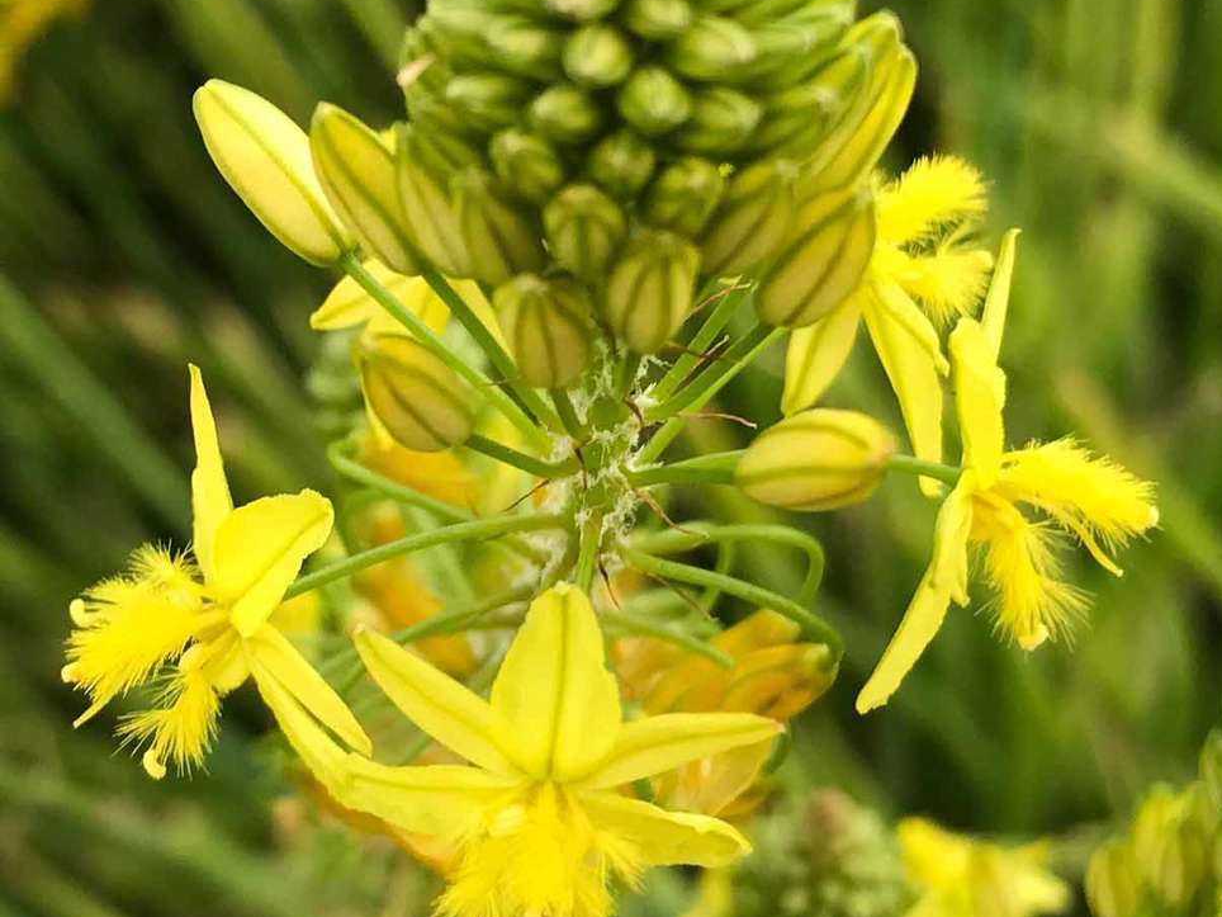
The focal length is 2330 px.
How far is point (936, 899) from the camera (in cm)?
12.9
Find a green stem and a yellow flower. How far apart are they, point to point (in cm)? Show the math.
Green stem: pixel (420, 544), depth ≈ 9.1 cm
Yellow flower: pixel (534, 779), depth ≈ 9.0 cm
Gap across the image ≈ 1.0 cm
Depth gap = 9.1 - 9.0 = 0.1 cm
Straight-line distance = sqrt(gap across the image^2 + depth gap^2) = sqrt(1.0^2 + 0.1^2) = 1.0 cm
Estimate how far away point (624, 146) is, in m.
0.086
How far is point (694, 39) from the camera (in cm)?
8.6
